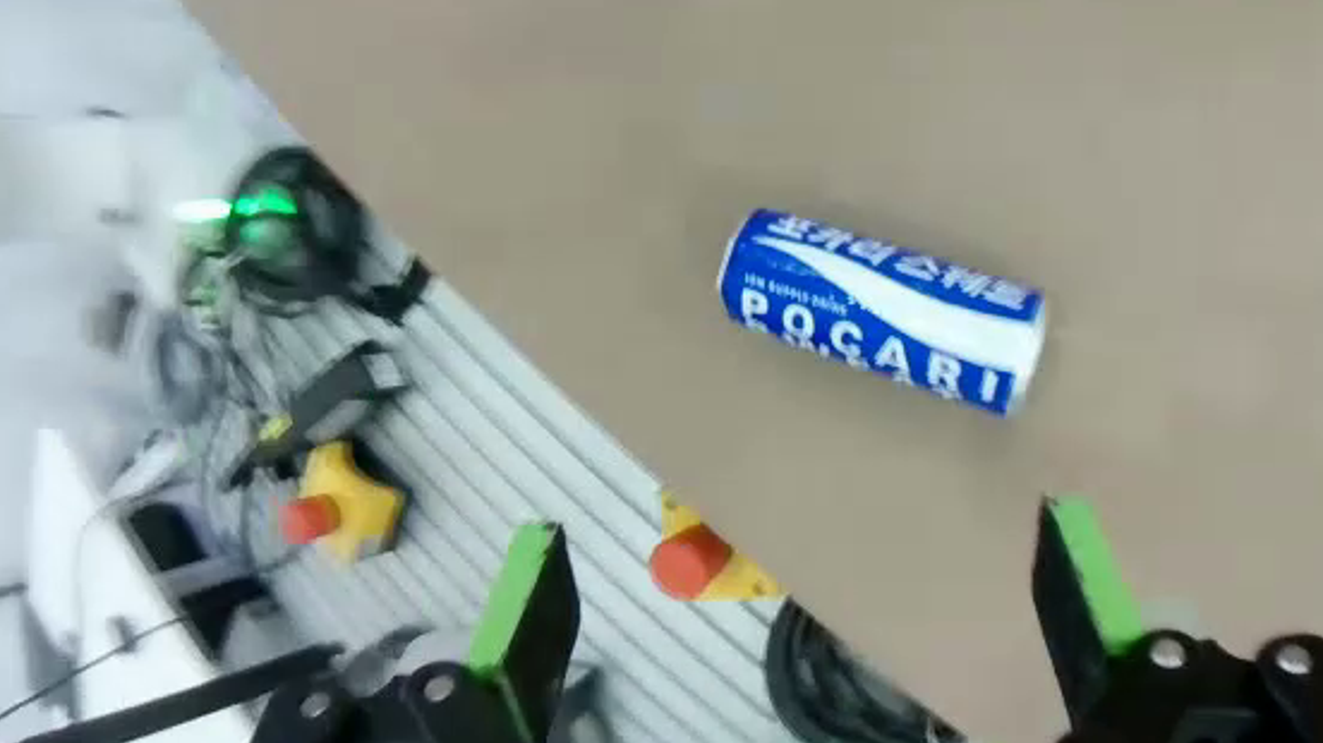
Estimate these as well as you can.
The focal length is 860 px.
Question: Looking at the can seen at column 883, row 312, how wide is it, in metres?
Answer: 0.052 metres.

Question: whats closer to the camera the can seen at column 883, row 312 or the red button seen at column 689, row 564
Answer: The can.

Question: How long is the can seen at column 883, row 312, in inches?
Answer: 5.4 inches.

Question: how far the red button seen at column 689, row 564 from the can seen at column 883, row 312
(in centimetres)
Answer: 21.5 centimetres.

